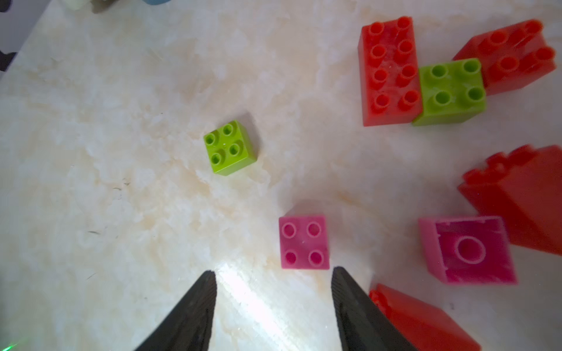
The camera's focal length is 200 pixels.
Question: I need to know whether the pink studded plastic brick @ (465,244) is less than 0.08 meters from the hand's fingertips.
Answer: no

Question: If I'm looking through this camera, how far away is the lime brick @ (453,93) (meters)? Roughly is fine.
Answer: 0.12 meters

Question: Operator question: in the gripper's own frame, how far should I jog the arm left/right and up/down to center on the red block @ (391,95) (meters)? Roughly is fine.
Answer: 0.08 meters to the right and 0.07 meters up

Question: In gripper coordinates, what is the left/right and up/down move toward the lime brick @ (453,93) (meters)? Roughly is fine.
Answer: 0.11 meters to the right and 0.07 meters up

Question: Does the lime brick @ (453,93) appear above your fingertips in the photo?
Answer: yes

